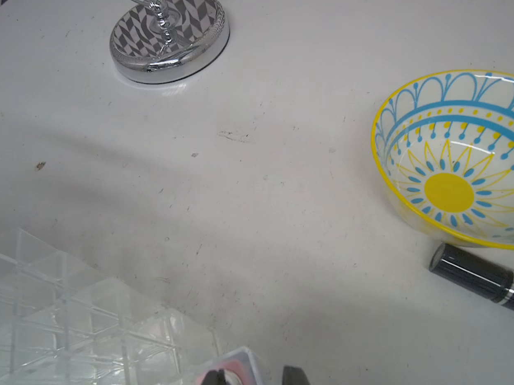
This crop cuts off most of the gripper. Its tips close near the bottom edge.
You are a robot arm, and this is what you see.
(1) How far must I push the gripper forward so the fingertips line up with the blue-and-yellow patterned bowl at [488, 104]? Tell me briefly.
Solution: Still 135 millimetres.
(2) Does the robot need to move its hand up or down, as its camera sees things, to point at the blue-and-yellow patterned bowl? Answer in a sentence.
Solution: Nudge it up.
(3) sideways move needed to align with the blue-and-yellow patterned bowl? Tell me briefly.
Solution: About 158 millimetres right.
